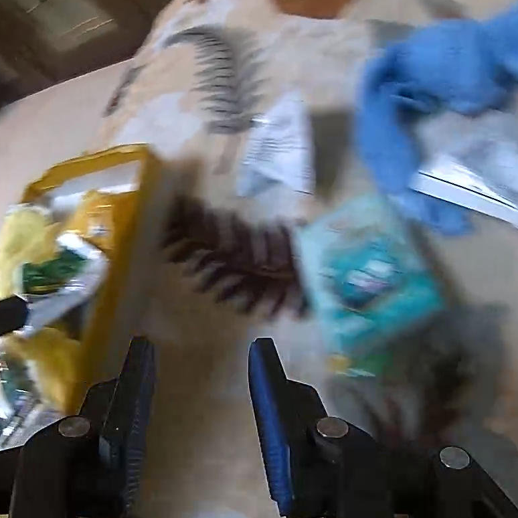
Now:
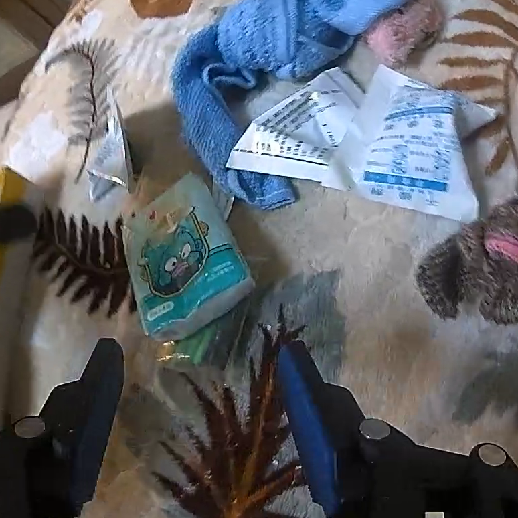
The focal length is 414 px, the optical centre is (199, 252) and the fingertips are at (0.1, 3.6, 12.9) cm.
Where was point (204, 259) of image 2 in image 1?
[402, 281]
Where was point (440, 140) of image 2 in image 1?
out of view
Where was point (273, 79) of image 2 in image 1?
[445, 109]
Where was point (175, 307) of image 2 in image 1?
[369, 323]
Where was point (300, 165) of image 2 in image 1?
[489, 202]
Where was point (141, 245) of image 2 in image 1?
[320, 254]
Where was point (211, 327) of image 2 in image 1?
[392, 346]
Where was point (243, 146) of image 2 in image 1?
[433, 173]
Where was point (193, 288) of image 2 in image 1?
[388, 307]
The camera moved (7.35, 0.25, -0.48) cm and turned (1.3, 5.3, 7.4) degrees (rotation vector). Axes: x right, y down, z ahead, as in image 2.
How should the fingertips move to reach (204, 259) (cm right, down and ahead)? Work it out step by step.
Same point in image 1: (402, 281)
Lens distortion: too large to triangulate
Depth ~ 18.0 cm
Right of the camera = (x - centre x) * depth / focal length = (204 - 199) * 18.0 / 414 = 0.2 cm
Down from the camera = (y - centre y) * depth / focal length = (259 - 252) * 18.0 / 414 = 0.3 cm
Offset = (right, down, depth) - fingertips = (0.2, 0.3, 18.0) - (0.1, 3.6, 12.9) = (0.1, -3.3, 5.1) cm
Between the fingers? no
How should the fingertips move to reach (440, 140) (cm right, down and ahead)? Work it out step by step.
Same point in image 1: out of view, so can't triangulate
Depth ~ 14.1 cm
Right of the camera ~ 9.6 cm
Down from the camera ~ -4.5 cm
Offset = (right, down, depth) - fingertips = (9.6, -4.5, 14.1) - (0.1, 3.6, 12.9) = (9.5, -8.1, 1.2) cm
Between the fingers? no
